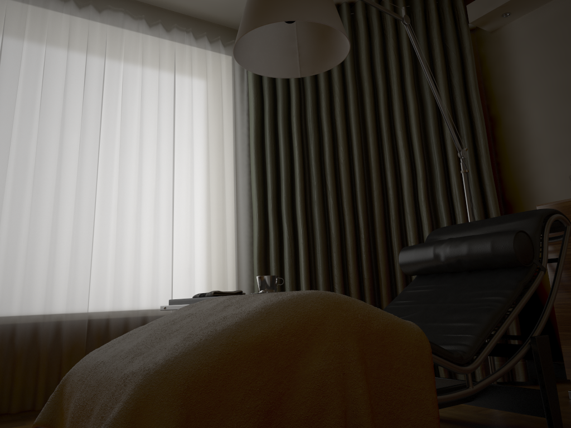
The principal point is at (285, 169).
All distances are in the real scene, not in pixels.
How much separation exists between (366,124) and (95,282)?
74.4 inches

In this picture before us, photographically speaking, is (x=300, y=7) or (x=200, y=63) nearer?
(x=300, y=7)

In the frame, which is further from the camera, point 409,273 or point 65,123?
point 65,123

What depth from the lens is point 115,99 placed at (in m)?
2.95

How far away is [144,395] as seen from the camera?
36.5 inches

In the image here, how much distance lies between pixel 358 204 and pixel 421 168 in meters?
0.45

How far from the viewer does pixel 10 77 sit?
264 cm

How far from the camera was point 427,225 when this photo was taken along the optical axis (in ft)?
9.71

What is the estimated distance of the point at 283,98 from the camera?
3.32m

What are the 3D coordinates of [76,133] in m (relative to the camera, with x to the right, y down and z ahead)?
(-1.19, -0.21, 2.80)

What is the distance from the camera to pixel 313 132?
3.22 m

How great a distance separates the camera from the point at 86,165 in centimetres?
276

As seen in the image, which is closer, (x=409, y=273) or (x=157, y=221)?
(x=409, y=273)

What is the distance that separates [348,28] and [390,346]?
100 inches

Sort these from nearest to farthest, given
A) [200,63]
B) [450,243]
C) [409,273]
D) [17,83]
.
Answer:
[450,243] → [409,273] → [17,83] → [200,63]

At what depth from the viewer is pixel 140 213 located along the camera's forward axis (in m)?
2.85

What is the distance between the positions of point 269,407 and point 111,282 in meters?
1.91

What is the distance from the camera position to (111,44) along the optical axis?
302 cm

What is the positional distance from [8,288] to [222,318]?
1.76 m

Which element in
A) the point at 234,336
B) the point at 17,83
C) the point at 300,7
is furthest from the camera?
the point at 17,83

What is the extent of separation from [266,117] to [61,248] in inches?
58.6

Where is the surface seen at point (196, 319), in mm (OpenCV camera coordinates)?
(-229, 385, 1269)

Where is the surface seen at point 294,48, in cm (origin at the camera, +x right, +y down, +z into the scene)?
(4, -52, 211)
